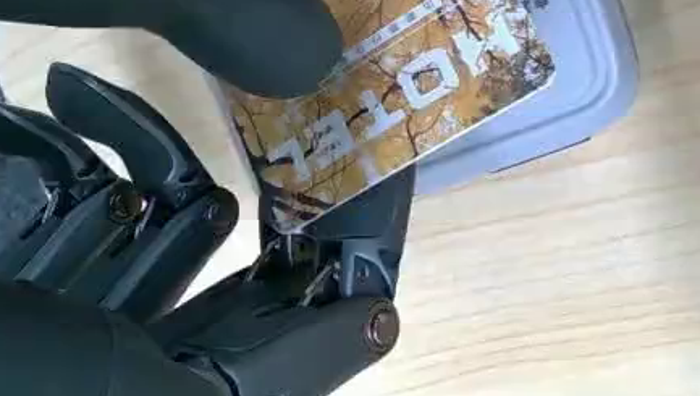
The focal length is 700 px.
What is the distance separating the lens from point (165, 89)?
19.5cm

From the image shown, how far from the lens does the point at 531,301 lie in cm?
18.8

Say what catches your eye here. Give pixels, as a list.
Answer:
- yellow-brown hotel card (404, 41)

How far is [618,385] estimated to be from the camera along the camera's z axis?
0.190 metres

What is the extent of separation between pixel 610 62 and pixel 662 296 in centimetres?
6.5

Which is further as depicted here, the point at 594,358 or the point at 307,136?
the point at 594,358

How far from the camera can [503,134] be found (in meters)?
0.162

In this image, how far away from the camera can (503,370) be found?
19.6 centimetres

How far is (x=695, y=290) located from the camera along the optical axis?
0.582 ft

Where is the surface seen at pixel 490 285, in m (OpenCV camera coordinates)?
(0.037, 0.023, 0.189)

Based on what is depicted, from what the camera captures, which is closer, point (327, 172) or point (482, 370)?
point (327, 172)

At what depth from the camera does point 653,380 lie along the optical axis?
188 millimetres

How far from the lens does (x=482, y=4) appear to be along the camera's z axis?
122 mm

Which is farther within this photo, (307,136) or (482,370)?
(482,370)

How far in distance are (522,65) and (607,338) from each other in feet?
0.312

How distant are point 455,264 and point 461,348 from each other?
0.025 meters

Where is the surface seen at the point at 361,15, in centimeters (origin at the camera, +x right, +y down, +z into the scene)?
(0.2, -3.4, 12.8)

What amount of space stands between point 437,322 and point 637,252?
55mm
